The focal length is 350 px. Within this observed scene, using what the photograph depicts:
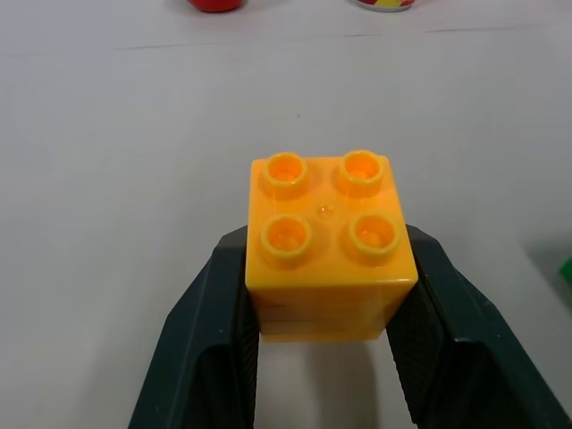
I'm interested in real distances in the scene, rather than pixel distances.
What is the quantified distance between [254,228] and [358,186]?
0.024 meters

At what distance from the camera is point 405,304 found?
7.2 centimetres

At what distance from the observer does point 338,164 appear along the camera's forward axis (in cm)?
8.3

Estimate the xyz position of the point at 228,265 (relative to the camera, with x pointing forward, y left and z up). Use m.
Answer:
(0.070, 0.011, -0.010)

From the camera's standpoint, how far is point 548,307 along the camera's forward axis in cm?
11.5

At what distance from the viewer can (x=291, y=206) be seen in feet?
0.250

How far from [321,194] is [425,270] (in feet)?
0.087

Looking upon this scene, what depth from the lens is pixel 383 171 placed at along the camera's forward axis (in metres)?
0.077

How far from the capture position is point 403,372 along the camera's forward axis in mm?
74

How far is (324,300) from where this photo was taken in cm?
7.0

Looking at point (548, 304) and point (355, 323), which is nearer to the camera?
point (355, 323)

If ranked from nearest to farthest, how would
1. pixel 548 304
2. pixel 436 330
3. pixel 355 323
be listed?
pixel 436 330, pixel 355 323, pixel 548 304

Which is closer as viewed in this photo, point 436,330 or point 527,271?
point 436,330

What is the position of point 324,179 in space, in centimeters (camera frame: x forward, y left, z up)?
(8.1, -0.9, 0.8)

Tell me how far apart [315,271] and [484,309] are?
30mm

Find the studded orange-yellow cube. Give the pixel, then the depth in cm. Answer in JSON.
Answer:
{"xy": [326, 246], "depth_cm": 6.9}

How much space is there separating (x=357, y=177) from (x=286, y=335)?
0.139 feet

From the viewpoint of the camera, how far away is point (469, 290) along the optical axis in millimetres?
63
